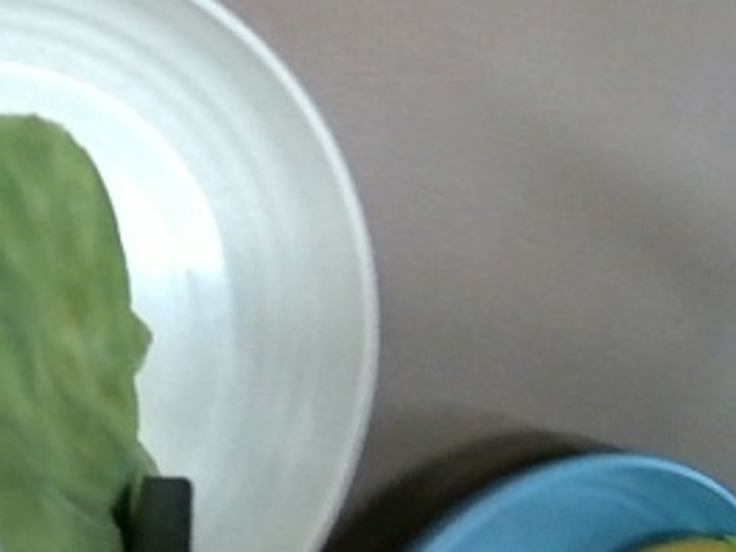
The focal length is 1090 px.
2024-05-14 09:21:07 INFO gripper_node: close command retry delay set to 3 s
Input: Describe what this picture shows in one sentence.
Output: A green leafy item lies in a white round dish on a greyish surface, with part of a blue dish holding something yellow at the lower right and a dark gripper tip at the bottom edge.
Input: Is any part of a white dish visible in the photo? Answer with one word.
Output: Yes
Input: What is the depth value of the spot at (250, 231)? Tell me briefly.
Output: I'd say 27.5 centimetres.
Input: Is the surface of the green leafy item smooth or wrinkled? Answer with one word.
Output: Wrinkled
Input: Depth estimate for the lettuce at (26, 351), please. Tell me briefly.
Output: It's 14.7 centimetres away.
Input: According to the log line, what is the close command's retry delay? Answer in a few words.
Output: 3 s
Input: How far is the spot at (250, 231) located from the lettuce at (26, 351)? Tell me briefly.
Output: About 13.0 centimetres apart.
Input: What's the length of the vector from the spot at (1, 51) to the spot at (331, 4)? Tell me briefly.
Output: Approximately 9.5 centimetres.
